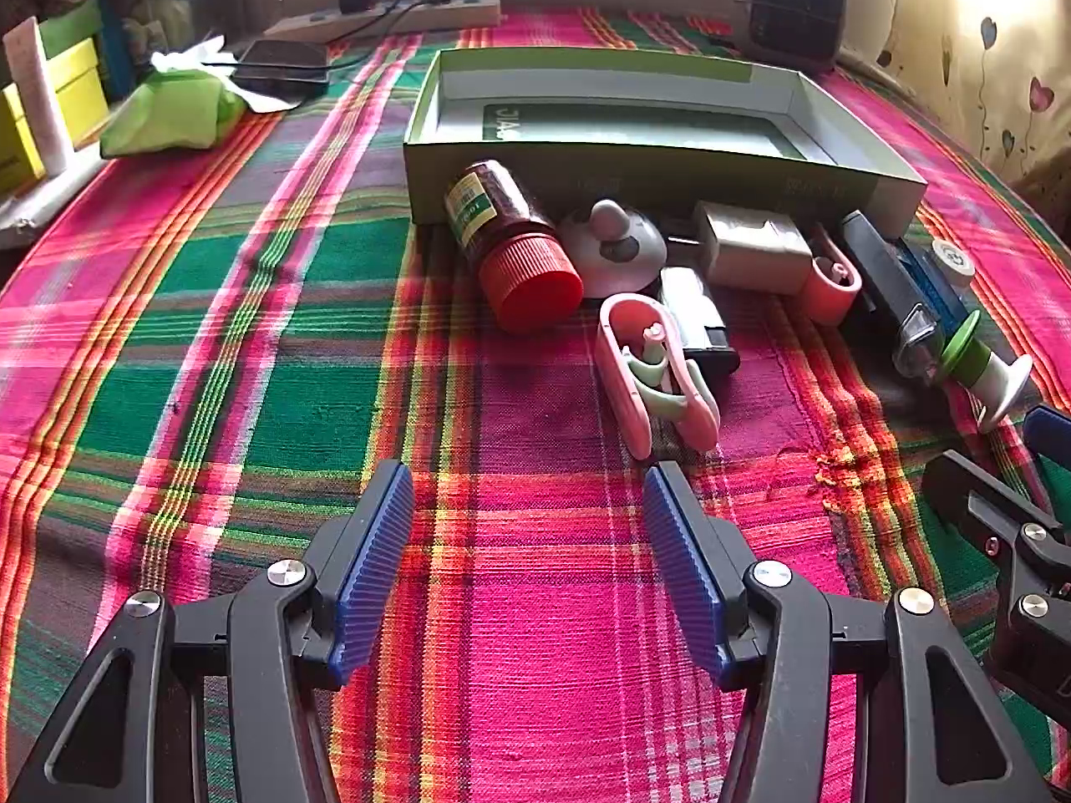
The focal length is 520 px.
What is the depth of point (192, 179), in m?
0.25
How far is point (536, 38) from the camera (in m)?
0.42
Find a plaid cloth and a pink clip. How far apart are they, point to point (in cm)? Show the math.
Plaid cloth: pixel (192, 373), depth ~ 15.0 cm
Pink clip: pixel (628, 317), depth ~ 14.8 cm
Offset in the image plane ~ 14.5 cm
Depth offset = 15.0 - 14.8 = 0.2 cm
Distance = sqrt(offset in the image plane**2 + depth offset**2) = sqrt(14.5**2 + 0.2**2) = 14.5 cm
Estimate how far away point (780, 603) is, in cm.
6.4
